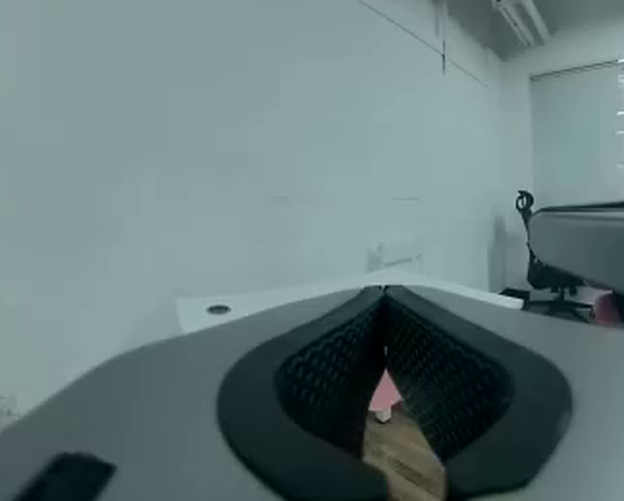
> Please compare the surface at column 280, row 193 and the surface at column 571, row 51 and say which is nearer to the camera.
a. the surface at column 280, row 193
b. the surface at column 571, row 51
a.
> Please compare the surface at column 295, row 276 and the surface at column 199, row 224 and say which is nearer to the camera.
a. the surface at column 199, row 224
b. the surface at column 295, row 276
a.
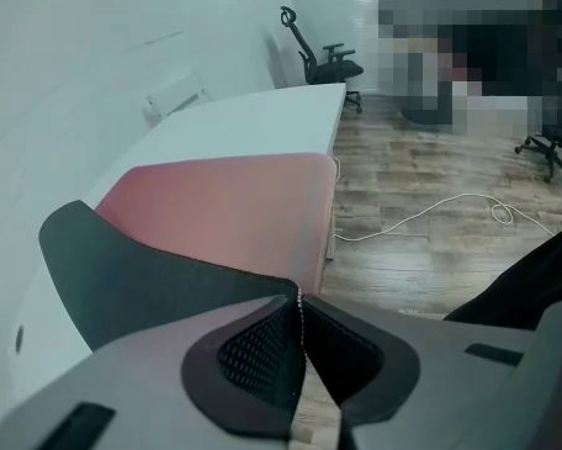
> Please compare the surface at column 134, row 168 and the surface at column 164, row 81 and say which is nearer to the camera.
a. the surface at column 134, row 168
b. the surface at column 164, row 81
a.
> Please compare the surface at column 418, row 280 and the surface at column 397, row 133 and say which is nearer to the camera.
a. the surface at column 418, row 280
b. the surface at column 397, row 133
a.
